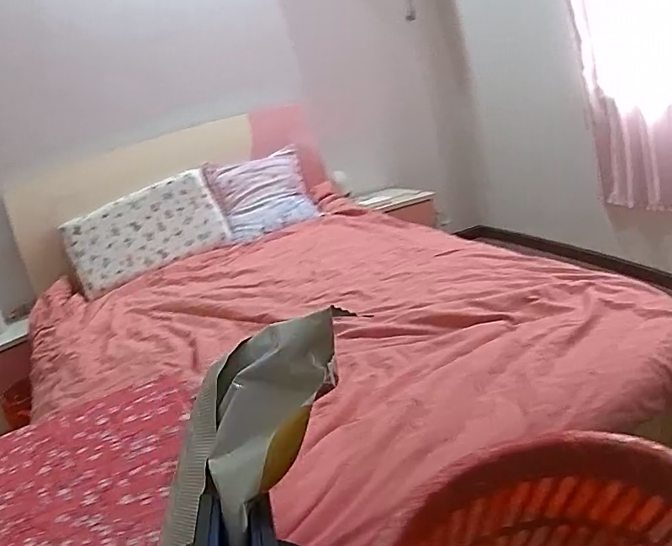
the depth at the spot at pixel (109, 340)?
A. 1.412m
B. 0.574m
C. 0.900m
A

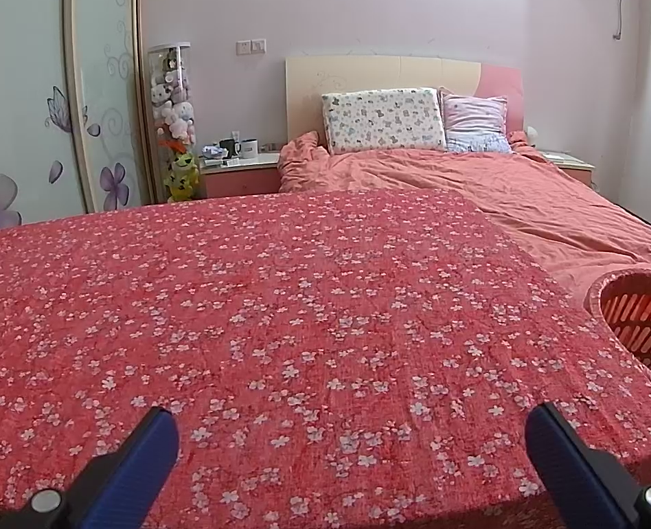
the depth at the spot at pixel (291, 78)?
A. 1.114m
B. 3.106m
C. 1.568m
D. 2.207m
D

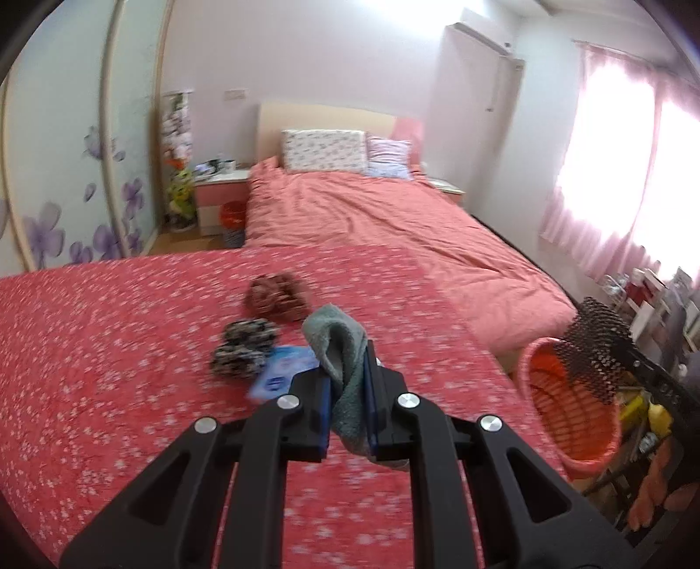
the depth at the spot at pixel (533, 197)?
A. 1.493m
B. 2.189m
B

